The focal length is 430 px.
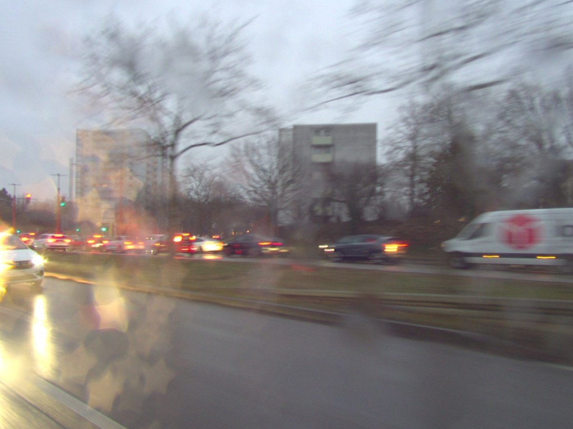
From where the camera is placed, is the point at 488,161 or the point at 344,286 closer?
the point at 344,286

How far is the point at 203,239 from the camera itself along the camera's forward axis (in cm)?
3876

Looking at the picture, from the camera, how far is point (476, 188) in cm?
3321

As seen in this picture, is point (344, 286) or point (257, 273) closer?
point (344, 286)

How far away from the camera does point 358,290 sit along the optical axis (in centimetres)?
1088

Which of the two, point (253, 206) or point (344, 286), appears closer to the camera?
point (344, 286)

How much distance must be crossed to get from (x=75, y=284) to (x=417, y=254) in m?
28.0

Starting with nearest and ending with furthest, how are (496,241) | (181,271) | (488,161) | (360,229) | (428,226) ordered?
1. (181,271)
2. (496,241)
3. (488,161)
4. (428,226)
5. (360,229)

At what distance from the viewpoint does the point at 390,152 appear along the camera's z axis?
169 feet

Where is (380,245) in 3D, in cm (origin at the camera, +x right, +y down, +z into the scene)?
(494, 160, 2238)

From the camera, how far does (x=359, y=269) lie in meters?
14.5

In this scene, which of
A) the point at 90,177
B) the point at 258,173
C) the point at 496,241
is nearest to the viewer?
the point at 496,241

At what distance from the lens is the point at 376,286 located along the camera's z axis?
11.2 m

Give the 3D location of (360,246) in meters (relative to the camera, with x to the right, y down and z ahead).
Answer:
(3.99, 1.72, 23.11)

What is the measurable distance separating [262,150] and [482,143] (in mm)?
22246

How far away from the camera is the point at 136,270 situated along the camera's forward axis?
1768cm

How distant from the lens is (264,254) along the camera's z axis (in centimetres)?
2837

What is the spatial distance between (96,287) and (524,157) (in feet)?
100

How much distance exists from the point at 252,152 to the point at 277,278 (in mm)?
33331

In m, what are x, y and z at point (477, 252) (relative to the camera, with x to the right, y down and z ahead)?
(8.53, 1.66, 18.97)

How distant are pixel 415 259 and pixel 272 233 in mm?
15775

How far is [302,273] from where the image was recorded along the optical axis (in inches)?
567

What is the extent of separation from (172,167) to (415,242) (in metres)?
24.4
